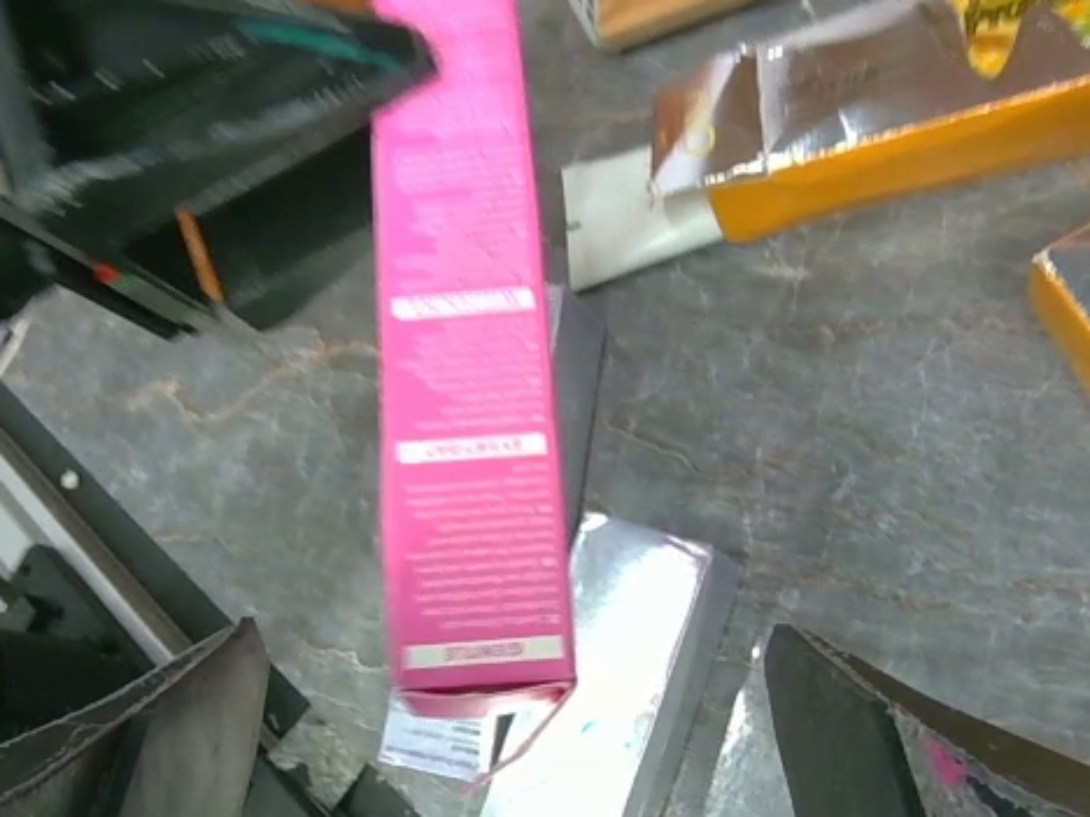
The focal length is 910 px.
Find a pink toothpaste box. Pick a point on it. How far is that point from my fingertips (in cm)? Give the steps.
Where the fingertips would meet: at (515, 653), depth ~ 14.9 cm
Pink toothpaste box: at (471, 471), depth ~ 17.0 cm
Ahead = object depth - fingertip depth = 17.0 - 14.9 = 2.1 cm
Right of the fingertips ~ -0.8 cm
Down from the fingertips ~ -3.1 cm
Total distance = sqrt(ahead**2 + right**2 + down**2) = sqrt(2.1**2 + (-0.8)**2 + (-3.1)**2) = 3.8 cm
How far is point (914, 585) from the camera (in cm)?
27.1
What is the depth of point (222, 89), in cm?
19.3
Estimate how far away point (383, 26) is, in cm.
19.1
